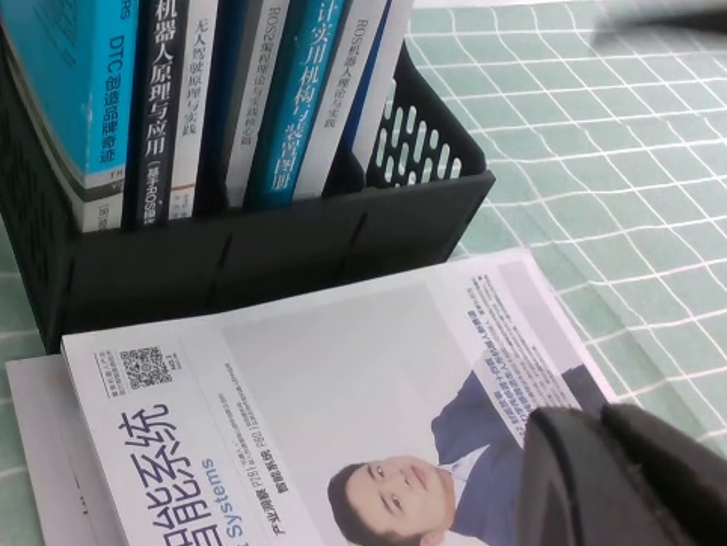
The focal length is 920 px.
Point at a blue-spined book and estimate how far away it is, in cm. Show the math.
Location: (293, 110)
Endpoints: (285, 31), (332, 43)
Apparent size = sqrt((332 - 285)^2 + (43 - 31)^2) = 49 px
Physical size: about 2.2 cm
Depth = focal length * physical size / apparent size = 920 * 2.2 / 49 = 41.3 cm
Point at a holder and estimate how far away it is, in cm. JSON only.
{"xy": [216, 261], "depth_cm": 47.1}
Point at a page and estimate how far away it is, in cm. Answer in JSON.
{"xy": [353, 417], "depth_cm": 47.3}
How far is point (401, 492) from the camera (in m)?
0.45
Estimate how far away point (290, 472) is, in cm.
44.1
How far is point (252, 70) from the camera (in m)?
0.42
